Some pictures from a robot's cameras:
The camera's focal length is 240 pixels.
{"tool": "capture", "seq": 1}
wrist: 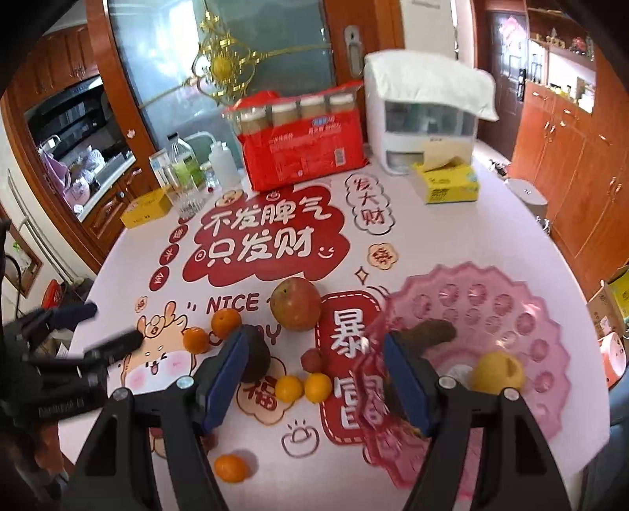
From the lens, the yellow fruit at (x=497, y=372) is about 0.182 m away.
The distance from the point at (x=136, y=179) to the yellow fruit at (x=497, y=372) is 2.106 m.
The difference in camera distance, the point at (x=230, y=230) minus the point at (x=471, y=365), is 0.238 m.
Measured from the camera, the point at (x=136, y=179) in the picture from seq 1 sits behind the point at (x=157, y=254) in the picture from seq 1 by 0.879 m.
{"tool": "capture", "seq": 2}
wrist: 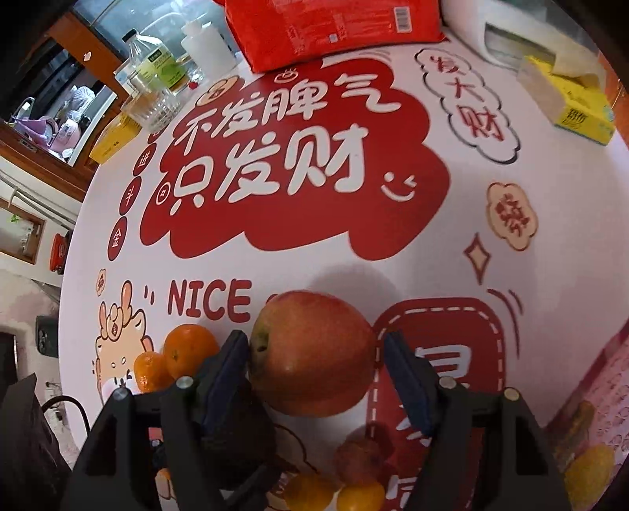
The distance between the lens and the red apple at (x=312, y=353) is 0.088 m.
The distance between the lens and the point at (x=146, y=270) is 0.211 m.
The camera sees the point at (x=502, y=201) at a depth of 0.136 m.
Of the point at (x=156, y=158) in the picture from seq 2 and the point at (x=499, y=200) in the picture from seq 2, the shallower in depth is the point at (x=499, y=200) in the picture from seq 2.
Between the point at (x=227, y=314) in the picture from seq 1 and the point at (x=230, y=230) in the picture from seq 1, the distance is 0.228 m.
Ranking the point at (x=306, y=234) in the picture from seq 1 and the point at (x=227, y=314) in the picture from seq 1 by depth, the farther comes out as the point at (x=306, y=234) in the picture from seq 1.
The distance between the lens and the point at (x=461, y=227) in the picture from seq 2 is 0.141 m.
